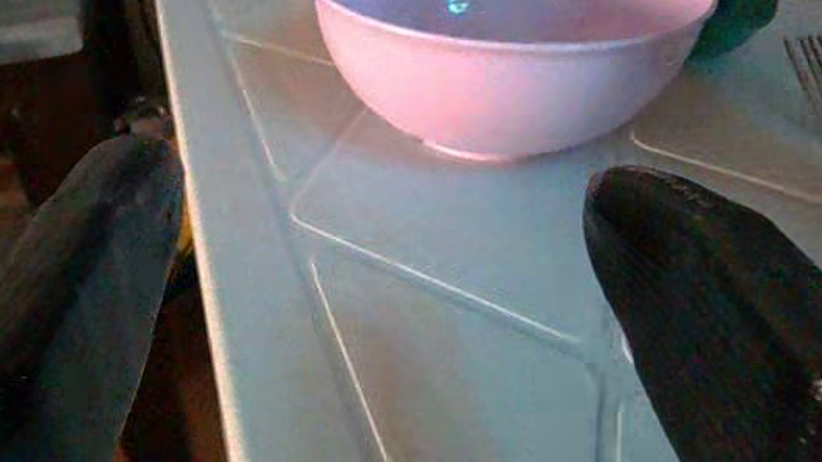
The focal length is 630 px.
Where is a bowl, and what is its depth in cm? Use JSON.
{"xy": [472, 70], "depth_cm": 18.6}
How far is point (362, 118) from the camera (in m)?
0.263
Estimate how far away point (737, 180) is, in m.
0.220
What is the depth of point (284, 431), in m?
0.143
